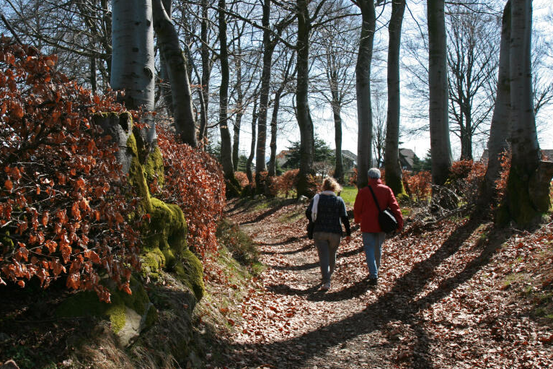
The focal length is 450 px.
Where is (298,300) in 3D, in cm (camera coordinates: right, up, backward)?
(37, -195, -753)

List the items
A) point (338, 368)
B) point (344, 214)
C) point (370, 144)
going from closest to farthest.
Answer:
point (338, 368), point (344, 214), point (370, 144)

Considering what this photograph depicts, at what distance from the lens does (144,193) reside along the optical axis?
500cm

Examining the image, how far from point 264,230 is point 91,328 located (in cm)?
1259

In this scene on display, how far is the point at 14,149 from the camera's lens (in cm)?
292

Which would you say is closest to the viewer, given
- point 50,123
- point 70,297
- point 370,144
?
point 50,123

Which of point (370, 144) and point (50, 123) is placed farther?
point (370, 144)

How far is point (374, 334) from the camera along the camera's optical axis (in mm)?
5688

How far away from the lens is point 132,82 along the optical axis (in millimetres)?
5515

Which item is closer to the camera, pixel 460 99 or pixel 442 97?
pixel 442 97

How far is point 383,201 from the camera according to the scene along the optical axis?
8.14m

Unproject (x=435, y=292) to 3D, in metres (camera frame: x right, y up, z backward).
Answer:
(2.42, -1.66, -6.95)

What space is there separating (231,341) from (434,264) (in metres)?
4.69

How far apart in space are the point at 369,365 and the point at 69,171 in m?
3.59

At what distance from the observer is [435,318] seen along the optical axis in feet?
19.5

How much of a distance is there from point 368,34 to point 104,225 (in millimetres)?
12957

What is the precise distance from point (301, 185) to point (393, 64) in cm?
676

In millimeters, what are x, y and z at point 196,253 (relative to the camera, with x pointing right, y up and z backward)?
(-1239, -1060, -6840)

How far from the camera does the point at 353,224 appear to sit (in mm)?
13654

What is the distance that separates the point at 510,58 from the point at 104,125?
7.64 meters

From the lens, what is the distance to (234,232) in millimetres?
10246

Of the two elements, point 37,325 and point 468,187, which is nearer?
point 37,325

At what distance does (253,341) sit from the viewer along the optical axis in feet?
17.9
